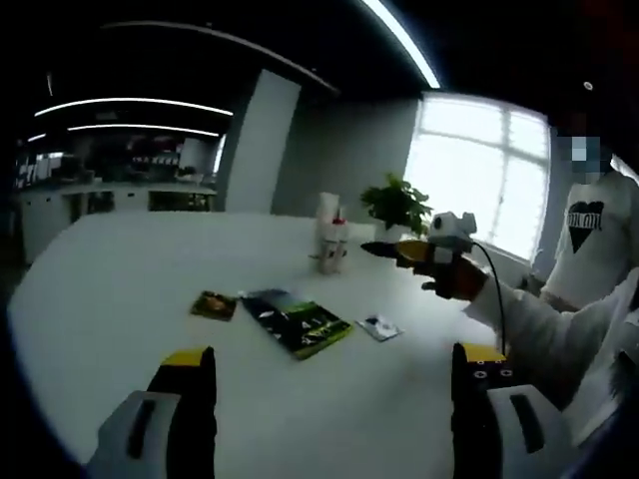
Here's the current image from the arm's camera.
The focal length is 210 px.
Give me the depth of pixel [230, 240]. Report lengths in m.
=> Around 0.57 meters
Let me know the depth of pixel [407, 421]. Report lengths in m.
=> Around 0.15 meters
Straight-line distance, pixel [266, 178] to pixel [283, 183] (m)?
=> Around 0.92 meters
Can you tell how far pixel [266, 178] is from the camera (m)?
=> Around 2.72 meters
